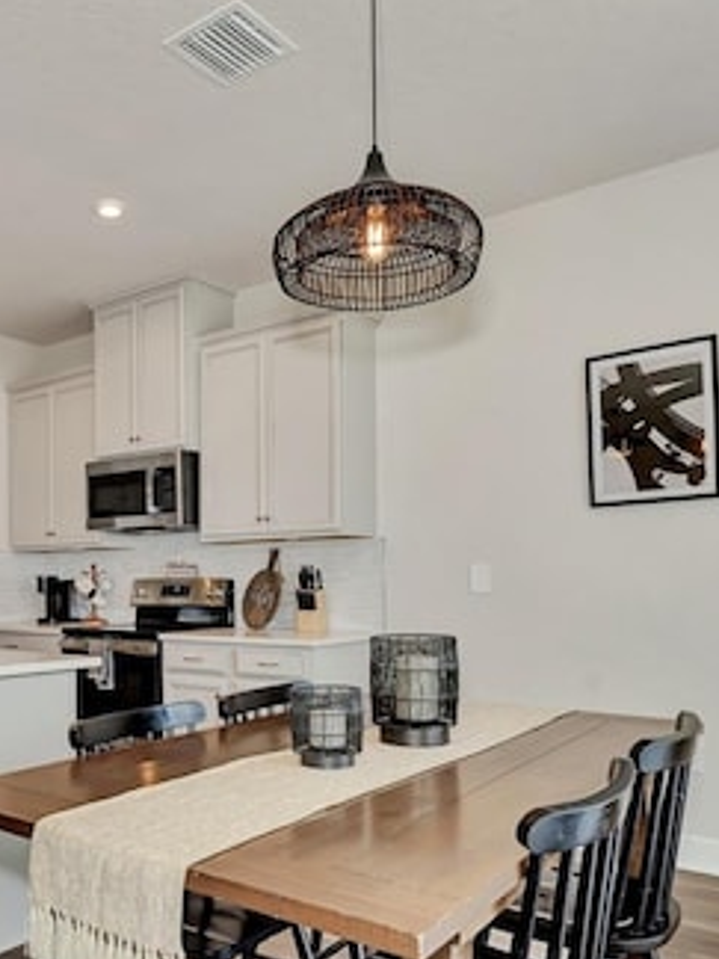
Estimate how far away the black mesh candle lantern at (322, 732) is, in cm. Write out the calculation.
Endpoints: (326, 684), (327, 769)
Physical span ~ 17.8 cm
Apparent span = sqrt((327 - 326)**2 + (769 - 684)**2) = 85 px
Focal length ~ 880 px
Depth = focal length * physical span / apparent span = 880 * 17.8 / 85 = 184.3 cm
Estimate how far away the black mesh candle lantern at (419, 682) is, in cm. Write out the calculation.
Endpoints: (414, 633), (414, 746)
Physical span ~ 26.8 cm
Apparent span = 746 - 633 = 113 px
Depth = focal length * physical span / apparent span = 880 * 26.8 / 113 = 208.7 cm
